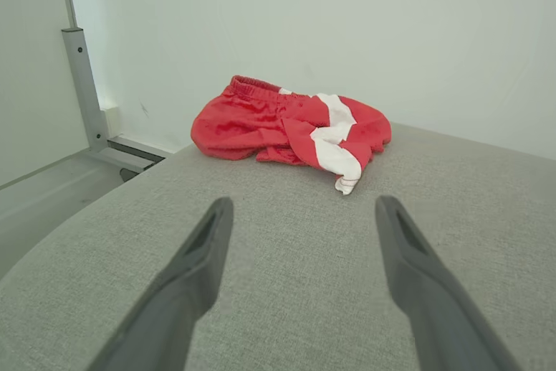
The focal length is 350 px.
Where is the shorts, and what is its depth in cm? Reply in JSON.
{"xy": [286, 129], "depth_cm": 38.6}
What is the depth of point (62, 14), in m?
0.778
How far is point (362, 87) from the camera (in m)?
0.709
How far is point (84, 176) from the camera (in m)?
0.974
